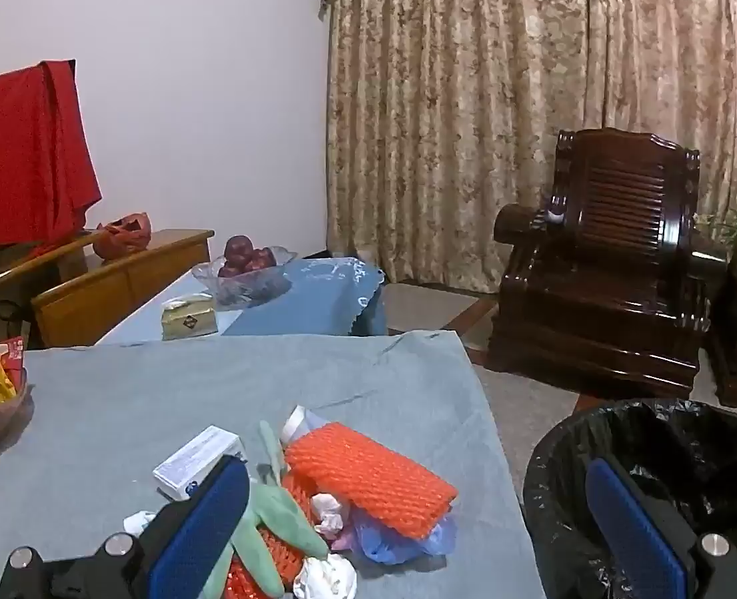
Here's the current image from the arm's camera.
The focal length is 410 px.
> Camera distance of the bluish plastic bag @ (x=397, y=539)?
roughly 0.286 m
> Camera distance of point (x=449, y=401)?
roughly 0.520 m
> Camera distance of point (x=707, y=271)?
roughly 0.958 m
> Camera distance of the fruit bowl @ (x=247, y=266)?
roughly 0.973 m
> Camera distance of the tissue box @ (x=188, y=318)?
roughly 0.785 m
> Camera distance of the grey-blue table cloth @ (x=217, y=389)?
roughly 0.603 m
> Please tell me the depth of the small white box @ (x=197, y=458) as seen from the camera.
roughly 0.408 m
